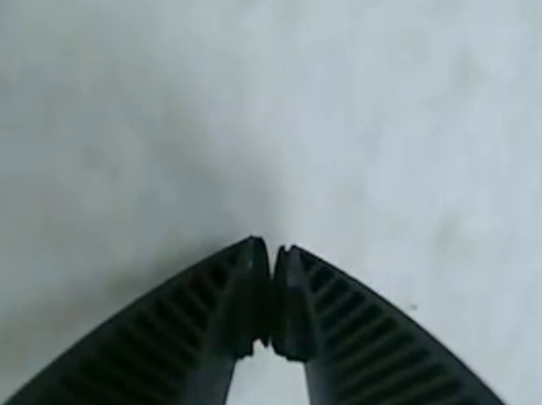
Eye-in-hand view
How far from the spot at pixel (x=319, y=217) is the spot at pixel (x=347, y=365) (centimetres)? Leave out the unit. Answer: 4.1
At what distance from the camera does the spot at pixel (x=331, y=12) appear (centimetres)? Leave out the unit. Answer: 12.6
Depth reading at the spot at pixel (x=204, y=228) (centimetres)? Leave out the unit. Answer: 12.9
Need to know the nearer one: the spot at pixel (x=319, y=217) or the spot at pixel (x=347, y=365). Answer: spot at pixel (x=347, y=365)
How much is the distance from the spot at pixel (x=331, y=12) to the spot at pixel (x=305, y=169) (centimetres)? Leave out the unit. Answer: 2.8
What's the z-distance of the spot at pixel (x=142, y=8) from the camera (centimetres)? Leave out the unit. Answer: 12.0
